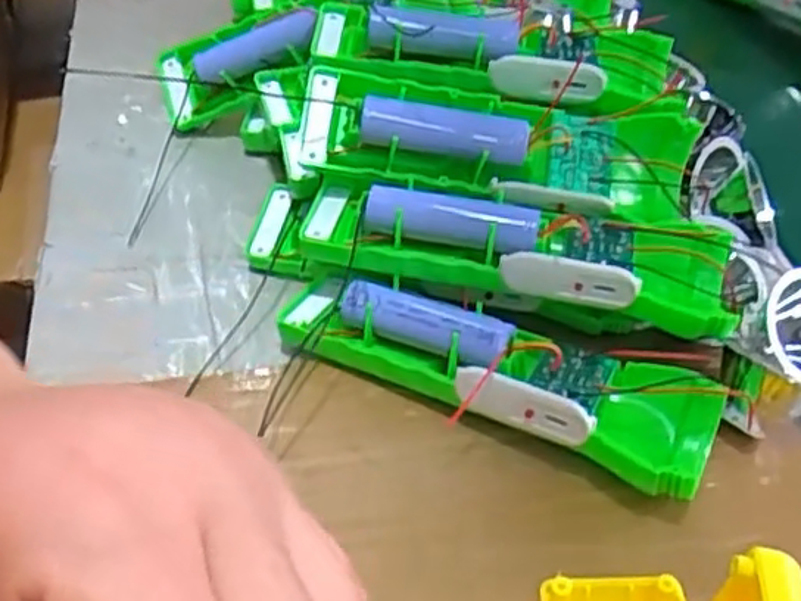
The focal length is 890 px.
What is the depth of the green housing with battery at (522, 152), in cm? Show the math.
Edge pixels: (299, 123), (684, 167)
Physical size ~ 15.6 cm
Size in the image = sqrt((684 - 299)**2 + (167 - 123)**2) = 388 px
Distance from the camera = focal length * physical size / size in the image = 890 * 15.6 / 388 = 35.8 cm
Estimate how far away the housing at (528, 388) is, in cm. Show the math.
Edge pixels: (288, 303), (712, 448)
Physical size ~ 16.5 cm
Size in the image = sqrt((712 - 288)**2 + (448 - 303)**2) = 448 px
Distance from the camera = focal length * physical size / size in the image = 890 * 16.5 / 448 = 32.8 cm
